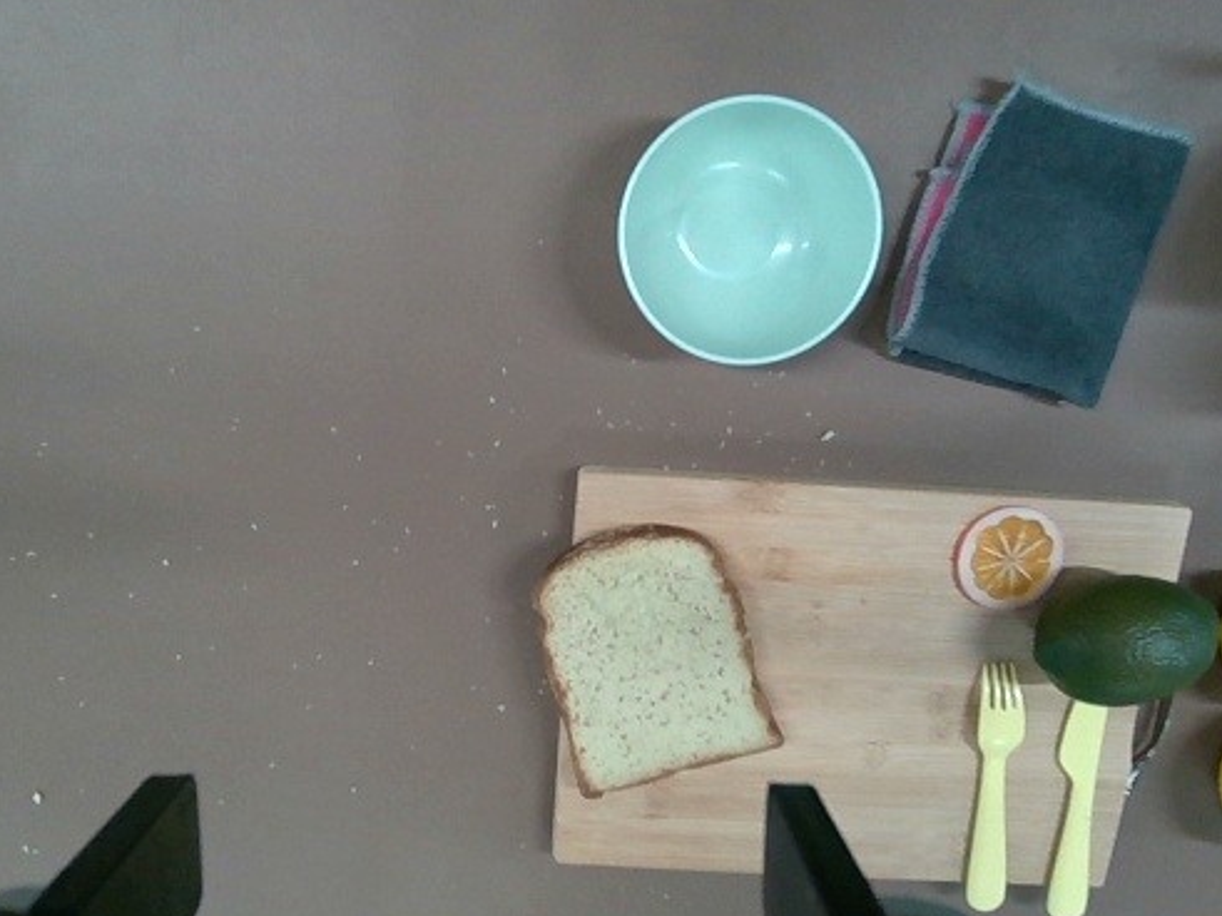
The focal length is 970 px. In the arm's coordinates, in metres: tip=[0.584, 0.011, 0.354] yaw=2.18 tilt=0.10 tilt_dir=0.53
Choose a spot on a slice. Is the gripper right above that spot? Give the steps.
Slice: pixel (638, 606)
Going straight down, the gripper lands at: (531, 421)
Error right in the image ≈ 0.055 m
Error up in the image ≈ -0.093 m
Image right, in the arm's axes = (cos(yaw), sin(yaw)) = (cos(2.18), sin(2.18)) = (-0.572, 0.820)
Image up, in the arm's axes = (-sin(yaw), cos(yaw)) = (-0.820, -0.572)
Move = error right × image right + error up × image up = 0.055 × (-0.572, 0.820) + (-0.093) × (-0.820, -0.572) = (0.045, 0.098) m
Target = tip + move = (0.584, 0.011) + (0.045, 0.098) = (0.629, 0.109) m
Length of the move = √(0.045² + 0.098²) = 0.108 m
Lined up (within 0.02 m)? 0.108 ≥ 0.02, so no
